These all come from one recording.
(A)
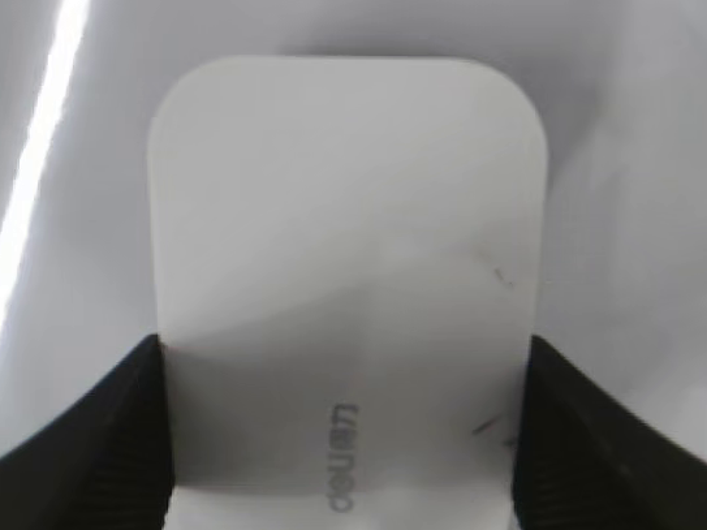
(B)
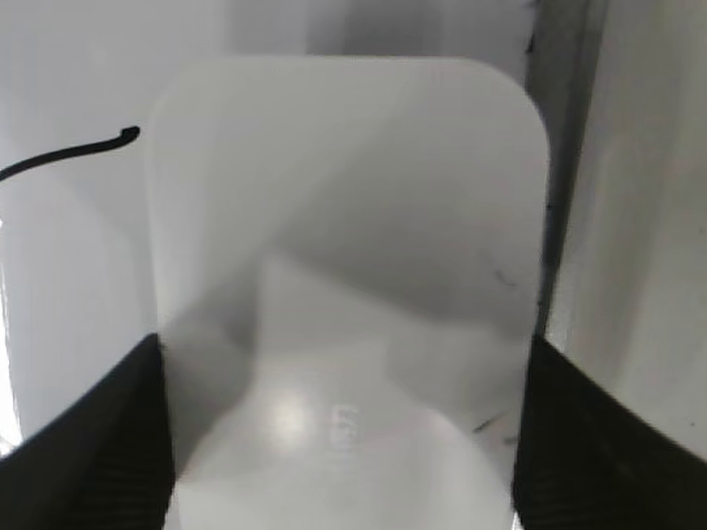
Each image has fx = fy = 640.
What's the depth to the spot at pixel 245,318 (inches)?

4.0 inches

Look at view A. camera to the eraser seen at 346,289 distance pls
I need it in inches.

4.0 inches

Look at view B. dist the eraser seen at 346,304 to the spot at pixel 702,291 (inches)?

3.8 inches

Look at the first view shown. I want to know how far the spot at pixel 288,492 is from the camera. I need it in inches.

4.5 inches

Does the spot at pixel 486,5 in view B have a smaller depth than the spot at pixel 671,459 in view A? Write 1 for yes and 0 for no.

0

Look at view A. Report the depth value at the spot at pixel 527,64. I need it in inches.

4.6 inches

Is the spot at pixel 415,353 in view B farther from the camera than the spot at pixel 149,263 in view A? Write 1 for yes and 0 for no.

0

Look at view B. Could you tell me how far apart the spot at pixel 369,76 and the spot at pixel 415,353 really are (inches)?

1.7 inches

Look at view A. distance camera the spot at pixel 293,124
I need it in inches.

3.7 inches

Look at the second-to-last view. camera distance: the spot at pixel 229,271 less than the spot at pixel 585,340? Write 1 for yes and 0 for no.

1

